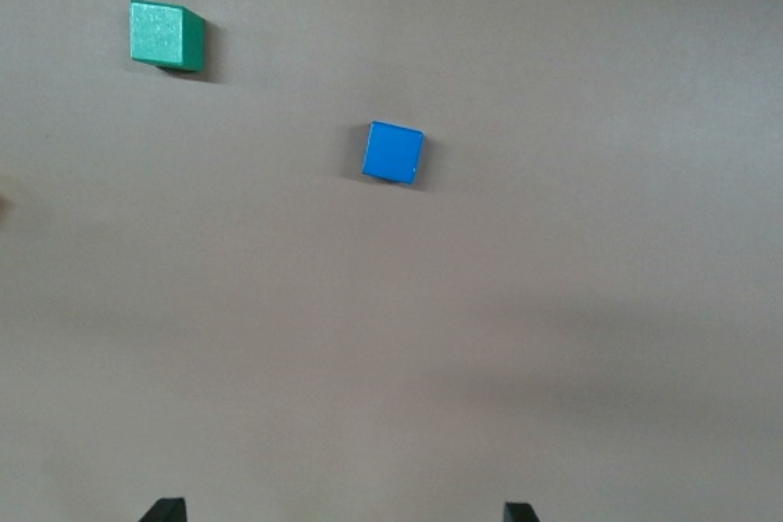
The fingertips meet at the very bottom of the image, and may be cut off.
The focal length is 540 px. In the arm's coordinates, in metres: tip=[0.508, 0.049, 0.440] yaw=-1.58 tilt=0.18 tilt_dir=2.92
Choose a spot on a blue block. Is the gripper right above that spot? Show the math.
Blue block: at (393, 146)
Going straight down, the gripper lands at: (388, 255)
Error right in the image ≈ 0.008 m
Error up in the image ≈ 0.113 m
Image right, in the arm's axes = (cos(yaw), sin(yaw)) = (cos(-1.58), sin(-1.58)) = (-0.009, -1.000)
Image up, in the arm's axes = (-sin(yaw), cos(yaw)) = (1.000, -0.009)
Move = error right × image right + error up × image up = 0.008 × (-0.009, -1.000) + 0.113 × (1.000, -0.009) = (0.113, -0.009) m
Target = tip + move = (0.508, 0.049) + (0.113, -0.009) = (0.621, 0.040) m
Distance to move = √(0.113² + (-0.009)²) = 0.113 m
Lined up (within 0.02 m)? 0.113 ≥ 0.02, so no
